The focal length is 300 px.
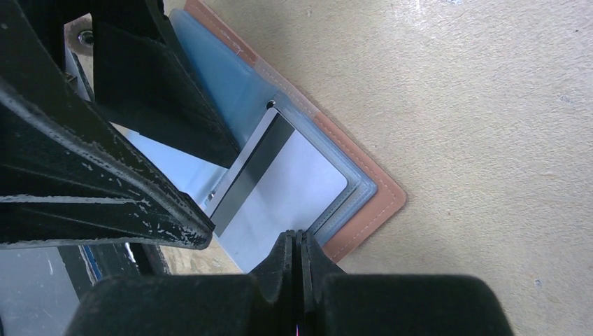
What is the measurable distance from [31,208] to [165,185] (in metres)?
0.048

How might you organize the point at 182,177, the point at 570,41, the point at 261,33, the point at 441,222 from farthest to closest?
the point at 182,177 > the point at 261,33 > the point at 441,222 > the point at 570,41

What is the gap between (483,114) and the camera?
119mm

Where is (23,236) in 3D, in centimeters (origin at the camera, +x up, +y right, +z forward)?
(-2.3, -9.6, 10.3)

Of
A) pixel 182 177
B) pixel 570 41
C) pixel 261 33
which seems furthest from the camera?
pixel 182 177

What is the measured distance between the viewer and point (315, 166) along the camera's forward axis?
14.5cm

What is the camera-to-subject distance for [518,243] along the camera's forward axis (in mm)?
122

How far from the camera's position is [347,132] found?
14.7cm

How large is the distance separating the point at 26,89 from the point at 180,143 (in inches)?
3.68

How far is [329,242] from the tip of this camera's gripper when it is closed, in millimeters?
18

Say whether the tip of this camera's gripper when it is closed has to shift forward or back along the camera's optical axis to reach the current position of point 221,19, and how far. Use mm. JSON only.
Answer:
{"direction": "forward", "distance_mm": 21}

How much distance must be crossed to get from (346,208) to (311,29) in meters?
0.087

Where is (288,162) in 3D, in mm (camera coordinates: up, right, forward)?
(4, -7, 152)

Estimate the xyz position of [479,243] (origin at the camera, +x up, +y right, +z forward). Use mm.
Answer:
(-31, 76, 129)

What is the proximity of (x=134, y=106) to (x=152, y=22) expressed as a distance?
0.143 ft

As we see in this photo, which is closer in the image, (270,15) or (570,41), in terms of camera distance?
(570,41)

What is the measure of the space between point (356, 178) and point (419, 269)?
0.053 metres

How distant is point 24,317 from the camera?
0.381 meters

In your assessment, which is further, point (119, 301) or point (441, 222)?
point (441, 222)

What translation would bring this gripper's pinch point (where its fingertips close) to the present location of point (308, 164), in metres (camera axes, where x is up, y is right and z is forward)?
(0.039, 0.005, 0.001)

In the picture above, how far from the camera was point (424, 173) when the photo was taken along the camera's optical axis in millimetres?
134

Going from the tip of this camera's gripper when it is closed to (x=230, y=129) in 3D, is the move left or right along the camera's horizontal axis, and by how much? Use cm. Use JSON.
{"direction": "left", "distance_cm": 3.7}

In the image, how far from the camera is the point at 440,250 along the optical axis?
0.137m

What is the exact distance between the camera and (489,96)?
0.385 feet

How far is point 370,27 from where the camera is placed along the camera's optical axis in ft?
0.436

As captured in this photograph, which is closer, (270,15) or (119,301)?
(119,301)

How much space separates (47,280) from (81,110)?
353mm
